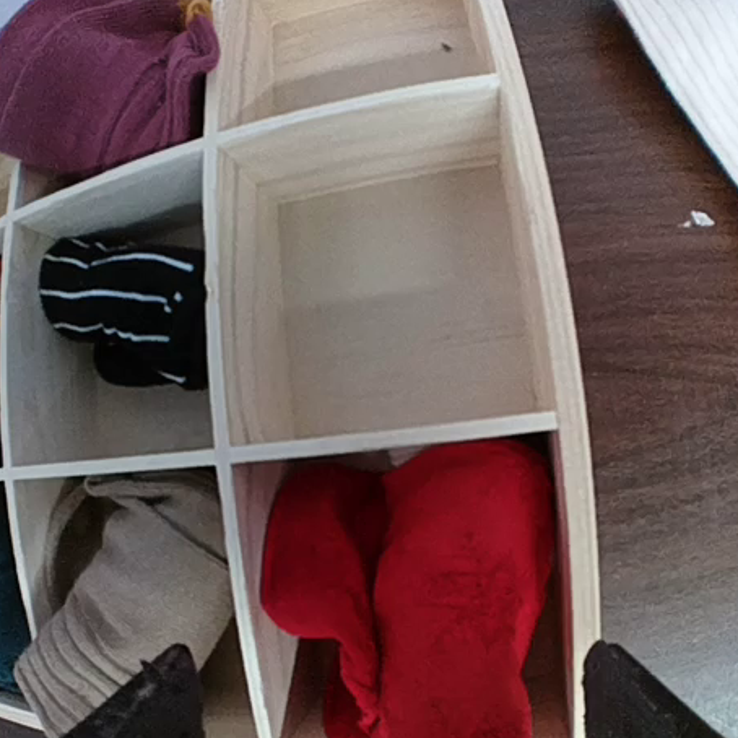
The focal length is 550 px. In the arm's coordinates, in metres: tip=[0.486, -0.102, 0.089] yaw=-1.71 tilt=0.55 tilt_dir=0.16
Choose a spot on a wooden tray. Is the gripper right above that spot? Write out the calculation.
Wooden tray: at (363, 195)
Going straight down, the gripper lands at: (413, 633)
Offset right in the picture: about -0.023 m
Offset up in the picture: about 0.129 m
Picture right, in the arm's axes = (cos(yaw), sin(yaw)) = (cos(-1.71), sin(-1.71)) = (-0.139, -0.990)
Picture up, in the arm's axes = (-sin(yaw), cos(yaw)) = (0.990, -0.139)
Move = offset right * picture right + offset up * picture up = -0.023 * (-0.139, -0.990) + 0.129 * (0.990, -0.139) = (0.131, 0.005) m
New position = tip + move = (0.486, -0.102) + (0.131, 0.005) = (0.617, -0.097) m
Length of the move = sqrt(0.131^2 + 0.005^2) = 0.131 m
Lined up (within 0.02 m)? 0.131 >= 0.02, so no
